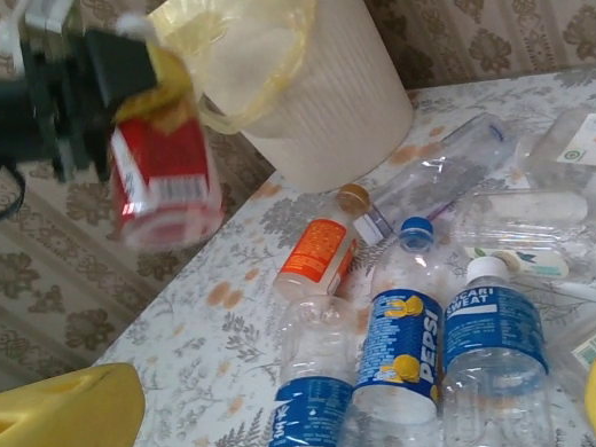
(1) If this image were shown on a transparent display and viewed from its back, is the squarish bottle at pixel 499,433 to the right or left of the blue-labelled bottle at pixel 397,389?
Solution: Left
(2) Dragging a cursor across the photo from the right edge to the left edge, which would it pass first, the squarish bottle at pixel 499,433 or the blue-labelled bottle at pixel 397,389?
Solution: The squarish bottle
